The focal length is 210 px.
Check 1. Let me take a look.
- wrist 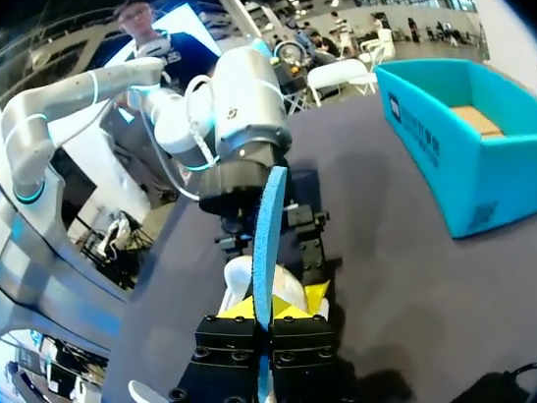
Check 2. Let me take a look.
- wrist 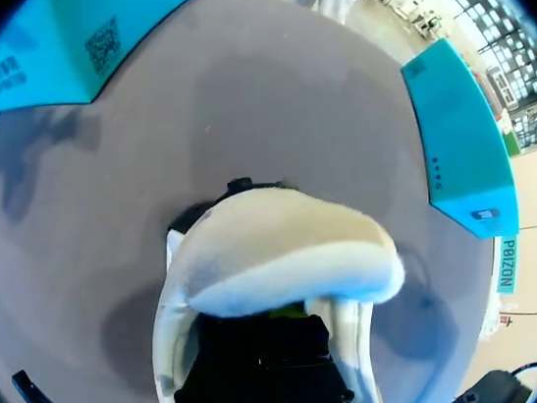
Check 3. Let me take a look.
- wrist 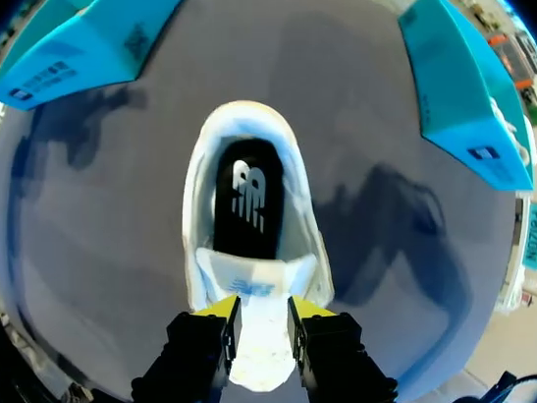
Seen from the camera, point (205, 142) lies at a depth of 0.118 m.
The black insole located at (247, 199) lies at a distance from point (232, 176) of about 0.023 m.
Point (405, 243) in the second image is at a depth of 0.194 m.
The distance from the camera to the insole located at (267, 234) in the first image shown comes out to 0.087 m.
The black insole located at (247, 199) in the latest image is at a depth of 0.174 m.
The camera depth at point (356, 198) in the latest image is 0.230 m.
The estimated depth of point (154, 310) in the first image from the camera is 0.322 m.
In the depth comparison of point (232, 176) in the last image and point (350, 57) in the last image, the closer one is point (232, 176) in the last image.
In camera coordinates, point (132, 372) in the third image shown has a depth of 0.196 m.
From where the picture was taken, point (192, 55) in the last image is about 0.205 m away.
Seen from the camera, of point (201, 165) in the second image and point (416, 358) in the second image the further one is point (416, 358) in the second image.
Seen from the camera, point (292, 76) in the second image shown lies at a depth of 0.189 m.
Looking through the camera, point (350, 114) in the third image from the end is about 0.523 m away.
